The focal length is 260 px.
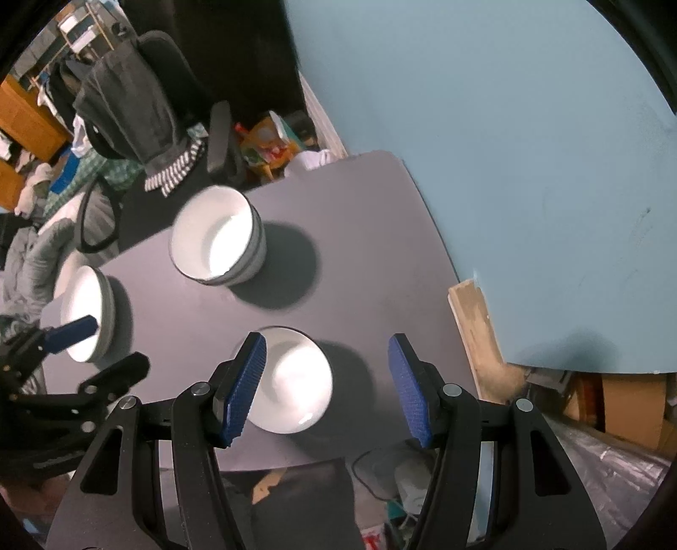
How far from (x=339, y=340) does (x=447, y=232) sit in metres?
0.181

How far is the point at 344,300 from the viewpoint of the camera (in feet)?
0.981

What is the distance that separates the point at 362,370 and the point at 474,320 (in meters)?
0.135

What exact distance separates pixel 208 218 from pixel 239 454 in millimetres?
306

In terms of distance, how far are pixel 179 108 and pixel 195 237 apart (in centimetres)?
58.1

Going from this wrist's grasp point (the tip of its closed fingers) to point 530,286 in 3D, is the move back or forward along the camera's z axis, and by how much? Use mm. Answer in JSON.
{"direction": "forward", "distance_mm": 32}

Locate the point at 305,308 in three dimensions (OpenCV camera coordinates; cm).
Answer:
(-2.7, 3.9, 30.2)

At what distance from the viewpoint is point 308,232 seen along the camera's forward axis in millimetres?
323

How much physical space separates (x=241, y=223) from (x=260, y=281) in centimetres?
7.5

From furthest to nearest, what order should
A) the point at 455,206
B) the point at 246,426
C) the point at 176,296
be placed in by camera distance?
the point at 176,296, the point at 246,426, the point at 455,206

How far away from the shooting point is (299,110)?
39.29 inches

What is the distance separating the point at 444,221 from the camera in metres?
0.287

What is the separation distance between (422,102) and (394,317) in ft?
0.789

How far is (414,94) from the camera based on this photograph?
221 mm

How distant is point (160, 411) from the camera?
66 mm

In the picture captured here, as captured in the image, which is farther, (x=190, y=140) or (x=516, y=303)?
(x=190, y=140)

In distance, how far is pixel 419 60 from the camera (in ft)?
0.569

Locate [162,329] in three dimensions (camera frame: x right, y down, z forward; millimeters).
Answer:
(-239, 80, 315)

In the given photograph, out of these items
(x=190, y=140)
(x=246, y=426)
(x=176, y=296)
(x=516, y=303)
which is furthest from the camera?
(x=190, y=140)

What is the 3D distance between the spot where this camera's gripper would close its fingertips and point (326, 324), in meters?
0.167

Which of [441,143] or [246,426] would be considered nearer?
[441,143]

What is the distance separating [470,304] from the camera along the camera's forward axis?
9.59 inches

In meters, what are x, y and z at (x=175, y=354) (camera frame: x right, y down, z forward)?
(-0.212, 0.111, 0.305)

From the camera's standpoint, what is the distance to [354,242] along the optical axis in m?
0.314

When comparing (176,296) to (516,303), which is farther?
(176,296)

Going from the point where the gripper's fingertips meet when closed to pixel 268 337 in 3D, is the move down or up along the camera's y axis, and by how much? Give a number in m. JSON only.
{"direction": "down", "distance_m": 0.028}

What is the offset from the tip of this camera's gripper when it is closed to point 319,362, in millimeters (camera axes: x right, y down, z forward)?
(-10, 46, 105)
